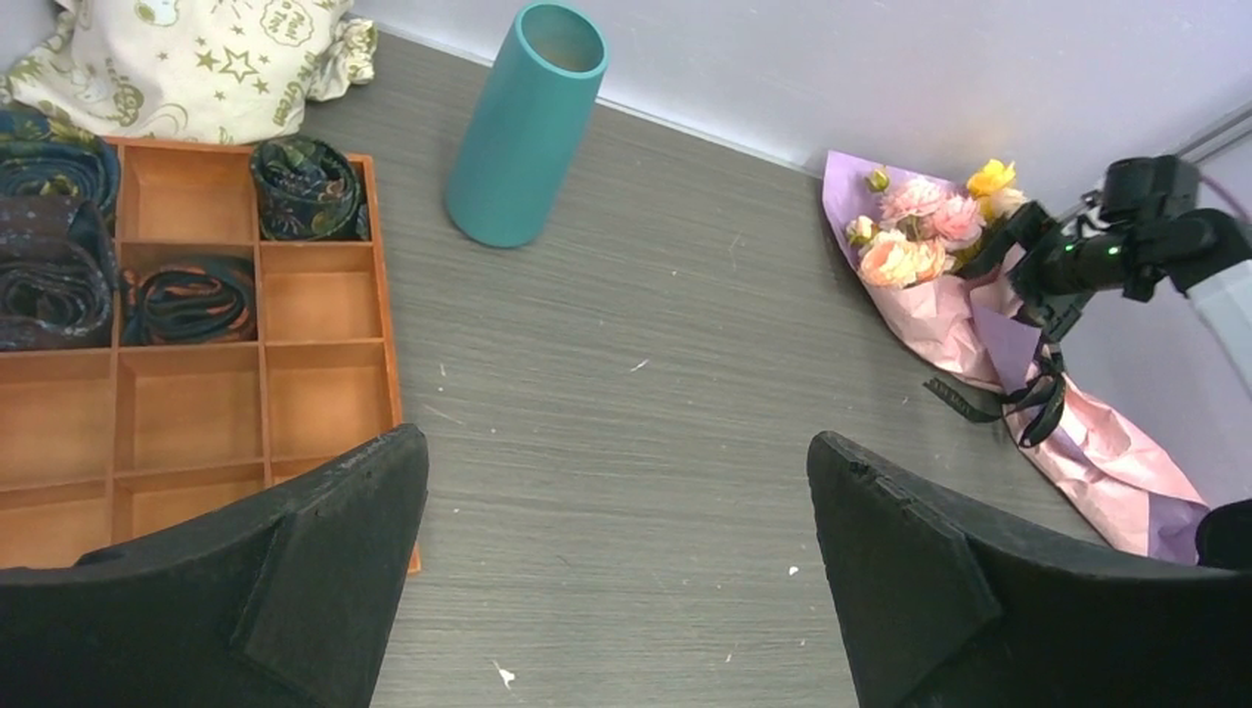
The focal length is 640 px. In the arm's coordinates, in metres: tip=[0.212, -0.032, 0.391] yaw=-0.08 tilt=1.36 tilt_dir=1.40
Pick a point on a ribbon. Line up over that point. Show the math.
Ribbon: at (310, 192)
Spot straight below the gripper: (417, 599)
Error right in the picture ≈ -0.125 m
Error up in the picture ≈ 0.273 m
Picture right, in the arm's axes = (cos(yaw), sin(yaw)) = (cos(-0.08), sin(-0.08)) = (0.997, -0.080)
Picture up, in the arm's axes = (-sin(yaw), cos(yaw)) = (0.080, 0.997)
Move = error right × picture right + error up × picture up = -0.125 × (0.997, -0.080) + 0.273 × (0.080, 0.997) = (-0.103, 0.282) m
Target = tip + move = (0.212, -0.032) + (-0.103, 0.282) = (0.109, 0.250) m
Distance to move = √((-0.103)² + 0.282²) = 0.300 m
Already lined up (within 0.02 m)? 0.300 ≥ 0.02, so no
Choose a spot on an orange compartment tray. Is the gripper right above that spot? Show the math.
Orange compartment tray: at (154, 431)
Spot straight below the gripper: (417, 599)
Error right in the picture ≈ -0.193 m
Error up in the picture ≈ 0.101 m
Picture right, in the arm's axes = (cos(yaw), sin(yaw)) = (cos(-0.08), sin(-0.08)) = (0.997, -0.080)
Picture up, in the arm's axes = (-sin(yaw), cos(yaw)) = (0.080, 0.997)
Move = error right × picture right + error up × picture up = -0.193 × (0.997, -0.080) + 0.101 × (0.080, 0.997) = (-0.184, 0.116) m
Target = tip + move = (0.212, -0.032) + (-0.184, 0.116) = (0.028, 0.084) m
Distance to move = √((-0.184)² + 0.116²) = 0.218 m
Lined up (within 0.02 m)? 0.218 ≥ 0.02, so no
